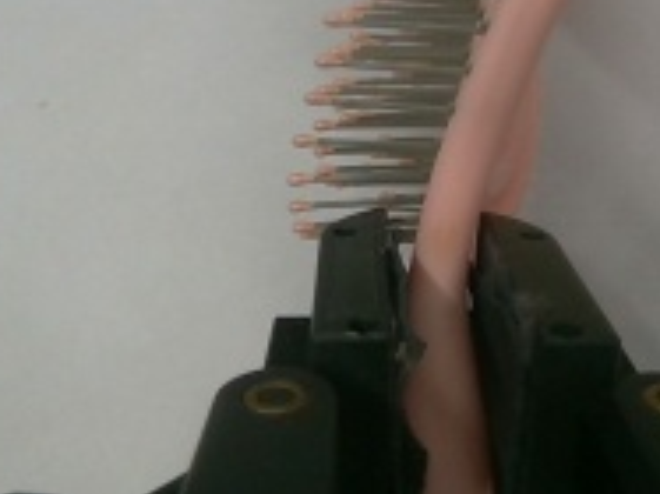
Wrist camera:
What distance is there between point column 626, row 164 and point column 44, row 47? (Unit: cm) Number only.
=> 14.1
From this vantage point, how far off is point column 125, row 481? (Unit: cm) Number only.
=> 15.4
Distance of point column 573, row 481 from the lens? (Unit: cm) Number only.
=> 7.2
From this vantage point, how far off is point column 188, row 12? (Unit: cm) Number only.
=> 18.9
